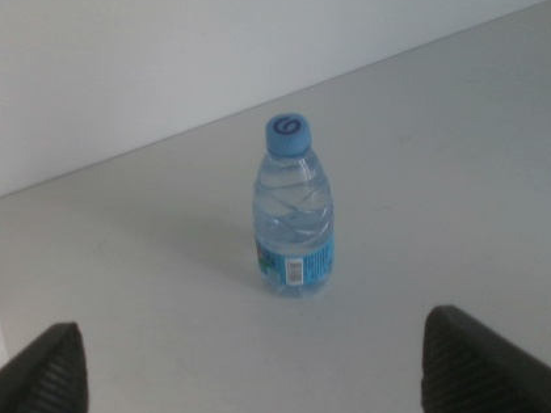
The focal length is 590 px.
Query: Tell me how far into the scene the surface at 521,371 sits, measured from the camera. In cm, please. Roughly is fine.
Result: Roughly 9 centimeters from the viewpoint.
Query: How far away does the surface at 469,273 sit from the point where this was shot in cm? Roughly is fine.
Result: I'd estimate 53 centimeters.
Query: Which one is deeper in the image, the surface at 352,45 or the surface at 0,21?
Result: Looks like the surface at 352,45.
